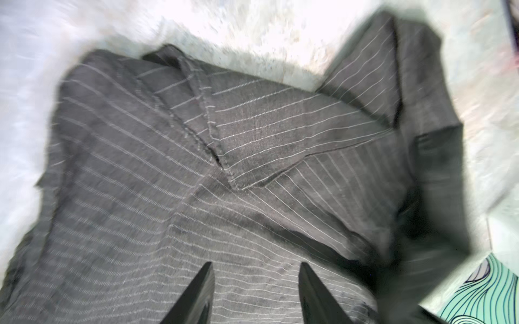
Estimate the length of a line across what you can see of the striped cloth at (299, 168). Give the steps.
Real size: about 42.8 cm
Edge pixels: (47, 168), (461, 168)
Size in the image = 461 - 47 = 414 px
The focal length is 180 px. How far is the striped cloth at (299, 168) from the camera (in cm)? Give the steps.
Depth = focal length * real size / size in the image = 180 * 42.8 / 414 = 18.6 cm
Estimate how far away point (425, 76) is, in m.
0.21
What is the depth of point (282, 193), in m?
0.21
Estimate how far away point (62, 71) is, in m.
0.12
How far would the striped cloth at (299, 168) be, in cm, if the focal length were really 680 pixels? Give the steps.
Depth = focal length * real size / size in the image = 680 * 42.8 / 414 = 70.3 cm
